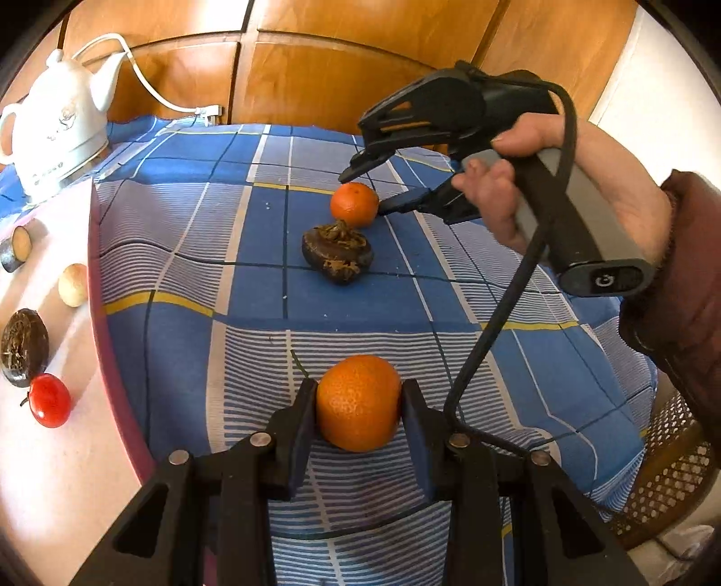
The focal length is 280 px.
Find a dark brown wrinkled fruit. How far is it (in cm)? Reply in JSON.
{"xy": [334, 249], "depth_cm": 16.8}
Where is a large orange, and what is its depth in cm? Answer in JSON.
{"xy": [359, 393], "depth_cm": 9.9}
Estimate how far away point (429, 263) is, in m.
0.225
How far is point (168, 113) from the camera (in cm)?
28.3
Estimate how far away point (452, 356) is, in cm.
16.9
